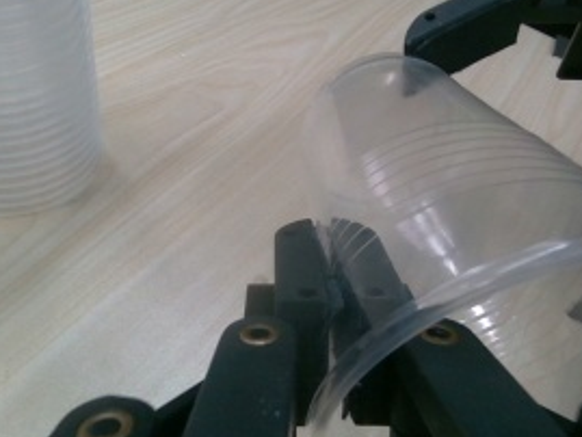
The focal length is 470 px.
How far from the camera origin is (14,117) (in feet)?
0.51

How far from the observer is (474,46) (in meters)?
0.15

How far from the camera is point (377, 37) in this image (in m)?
0.35

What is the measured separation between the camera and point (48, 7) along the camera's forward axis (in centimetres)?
14.1

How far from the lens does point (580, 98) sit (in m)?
0.36

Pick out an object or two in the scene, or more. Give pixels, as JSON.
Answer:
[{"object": "cup", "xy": [470, 187]}]

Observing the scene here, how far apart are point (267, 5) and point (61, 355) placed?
11.30 inches

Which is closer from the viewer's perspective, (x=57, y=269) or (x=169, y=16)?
(x=57, y=269)

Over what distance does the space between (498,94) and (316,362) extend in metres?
0.32

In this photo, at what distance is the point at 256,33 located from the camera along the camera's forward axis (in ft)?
1.04

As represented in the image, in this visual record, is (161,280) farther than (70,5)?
Yes

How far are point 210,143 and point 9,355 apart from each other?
0.429ft

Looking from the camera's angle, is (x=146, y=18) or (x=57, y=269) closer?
(x=57, y=269)

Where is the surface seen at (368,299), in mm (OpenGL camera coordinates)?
(12, -13, -76)

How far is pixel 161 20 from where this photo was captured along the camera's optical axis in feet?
0.99

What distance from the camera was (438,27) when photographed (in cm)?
14.5

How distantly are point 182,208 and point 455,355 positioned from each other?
156 millimetres

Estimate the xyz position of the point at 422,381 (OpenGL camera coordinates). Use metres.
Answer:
(0.018, -0.022, -0.062)
